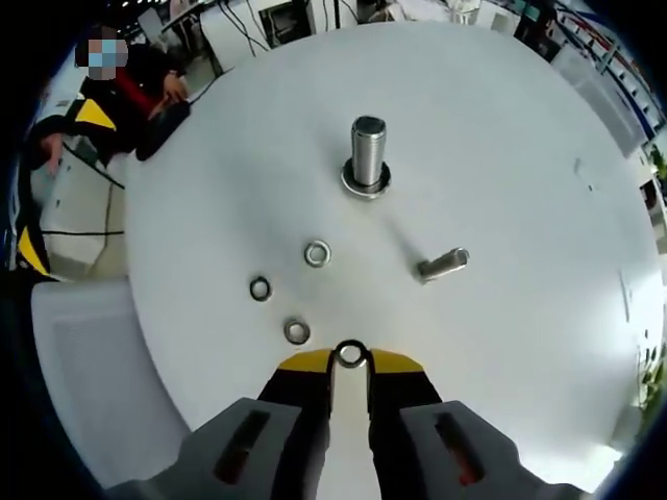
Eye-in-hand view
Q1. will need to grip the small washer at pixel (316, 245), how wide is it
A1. 1.9 centimetres.

